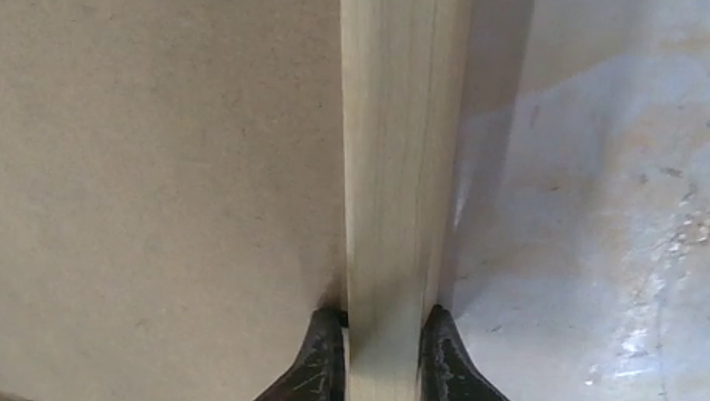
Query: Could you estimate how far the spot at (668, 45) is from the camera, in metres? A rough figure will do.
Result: 0.09 metres
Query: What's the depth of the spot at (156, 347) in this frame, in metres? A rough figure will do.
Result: 0.18 metres
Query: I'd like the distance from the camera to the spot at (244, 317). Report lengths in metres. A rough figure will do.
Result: 0.16 metres
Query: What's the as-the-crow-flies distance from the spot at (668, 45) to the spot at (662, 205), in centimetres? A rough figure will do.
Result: 3 centimetres
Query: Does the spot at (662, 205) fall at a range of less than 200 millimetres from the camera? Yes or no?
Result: Yes
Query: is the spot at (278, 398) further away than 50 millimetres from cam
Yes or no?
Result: Yes
